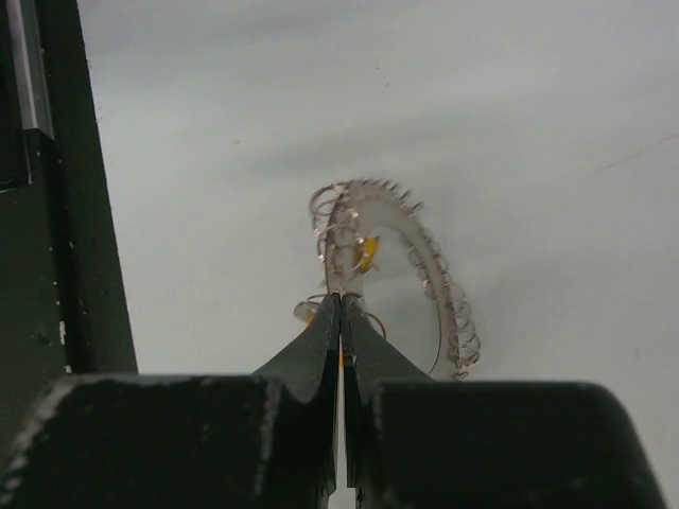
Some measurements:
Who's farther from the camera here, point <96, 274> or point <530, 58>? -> Point <530, 58>.
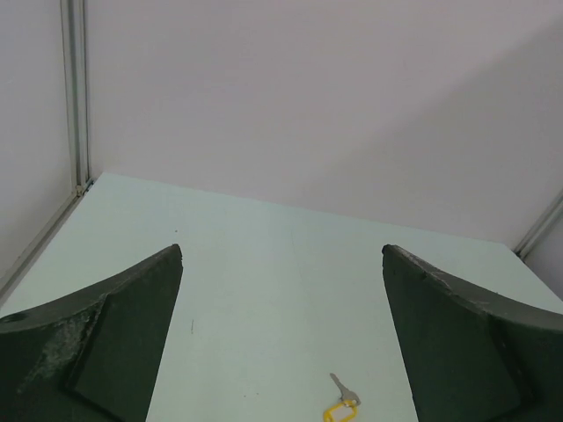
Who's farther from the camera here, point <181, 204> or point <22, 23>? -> Point <181, 204>.
